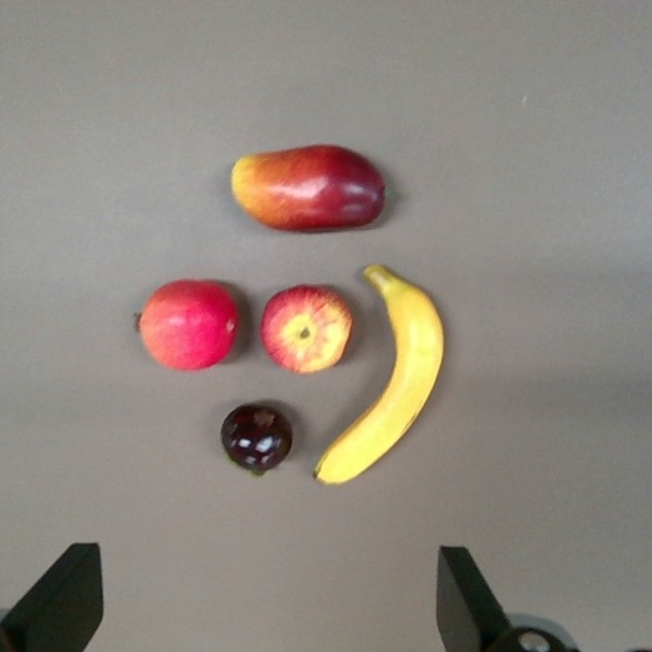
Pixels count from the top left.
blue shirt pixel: No blue shirt visible
